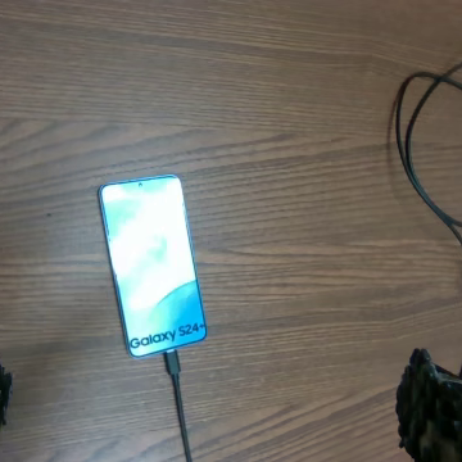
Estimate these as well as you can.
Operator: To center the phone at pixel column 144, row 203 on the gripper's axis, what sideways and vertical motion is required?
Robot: left by 59 millimeters, down by 72 millimeters
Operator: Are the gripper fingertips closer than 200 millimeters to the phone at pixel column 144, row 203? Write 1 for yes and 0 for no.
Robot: 0
